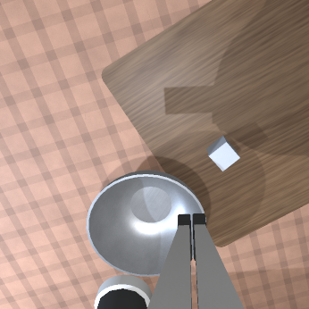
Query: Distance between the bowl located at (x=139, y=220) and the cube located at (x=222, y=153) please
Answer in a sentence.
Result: The bowl located at (x=139, y=220) and the cube located at (x=222, y=153) sit about 0.166 m from each other.
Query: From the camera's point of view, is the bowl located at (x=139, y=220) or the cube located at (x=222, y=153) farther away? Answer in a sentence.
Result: Of the cube located at (x=222, y=153) and the bowl located at (x=139, y=220), the more distant from the viewpoint is the bowl.
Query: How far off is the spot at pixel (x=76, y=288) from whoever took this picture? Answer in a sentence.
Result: The distance from the camera to the spot at pixel (x=76, y=288) is 0.492 m.
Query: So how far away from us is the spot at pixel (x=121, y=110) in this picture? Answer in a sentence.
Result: The camera sees the spot at pixel (x=121, y=110) at a depth of 0.377 m.
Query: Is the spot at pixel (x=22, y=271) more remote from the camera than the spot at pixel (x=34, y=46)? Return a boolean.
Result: True
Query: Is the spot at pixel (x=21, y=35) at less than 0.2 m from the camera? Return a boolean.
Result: False
